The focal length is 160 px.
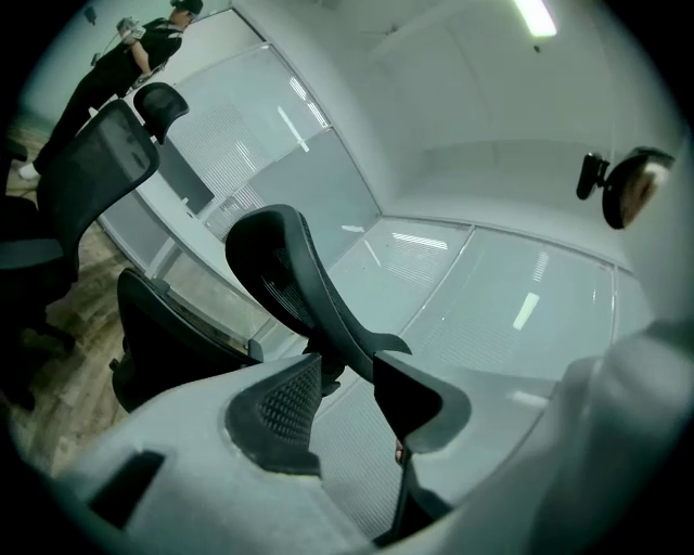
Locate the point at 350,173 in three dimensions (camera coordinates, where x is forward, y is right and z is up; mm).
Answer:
(1680, 37, 1150)

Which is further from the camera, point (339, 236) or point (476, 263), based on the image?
point (339, 236)

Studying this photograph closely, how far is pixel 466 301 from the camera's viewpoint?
0.893m

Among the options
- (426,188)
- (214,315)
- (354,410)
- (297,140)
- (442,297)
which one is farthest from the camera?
(426,188)

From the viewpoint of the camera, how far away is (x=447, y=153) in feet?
5.996

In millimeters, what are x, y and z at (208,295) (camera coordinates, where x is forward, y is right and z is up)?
(1367, -1412, -207)

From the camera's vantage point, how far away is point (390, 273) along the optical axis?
4.536 ft

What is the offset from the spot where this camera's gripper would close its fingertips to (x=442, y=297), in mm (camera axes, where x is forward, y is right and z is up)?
(892, 632, -97)

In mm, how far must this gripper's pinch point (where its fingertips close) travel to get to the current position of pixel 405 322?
1033

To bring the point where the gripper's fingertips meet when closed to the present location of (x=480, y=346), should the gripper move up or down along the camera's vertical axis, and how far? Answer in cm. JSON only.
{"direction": "down", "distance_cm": 33.3}

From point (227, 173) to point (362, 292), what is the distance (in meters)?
1.589

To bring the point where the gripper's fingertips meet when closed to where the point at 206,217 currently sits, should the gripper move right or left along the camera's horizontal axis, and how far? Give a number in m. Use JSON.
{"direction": "left", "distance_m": 1.235}

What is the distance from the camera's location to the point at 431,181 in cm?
209.4

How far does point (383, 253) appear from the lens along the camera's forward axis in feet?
5.274

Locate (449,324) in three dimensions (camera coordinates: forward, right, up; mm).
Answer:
(873, 615, -300)

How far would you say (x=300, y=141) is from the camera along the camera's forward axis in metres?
1.297

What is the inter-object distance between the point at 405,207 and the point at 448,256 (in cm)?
105.2

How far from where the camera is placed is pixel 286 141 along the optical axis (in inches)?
48.69

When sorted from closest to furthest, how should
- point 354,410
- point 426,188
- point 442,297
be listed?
point 354,410
point 442,297
point 426,188

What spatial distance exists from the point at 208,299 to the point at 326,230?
1467 mm

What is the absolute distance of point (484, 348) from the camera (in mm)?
683

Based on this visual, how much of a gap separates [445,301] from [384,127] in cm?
214.9

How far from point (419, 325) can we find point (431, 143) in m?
2.584

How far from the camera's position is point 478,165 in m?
1.566

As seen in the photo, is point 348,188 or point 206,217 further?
point 348,188

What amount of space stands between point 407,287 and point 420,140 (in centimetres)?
234.0

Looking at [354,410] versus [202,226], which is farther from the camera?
[202,226]
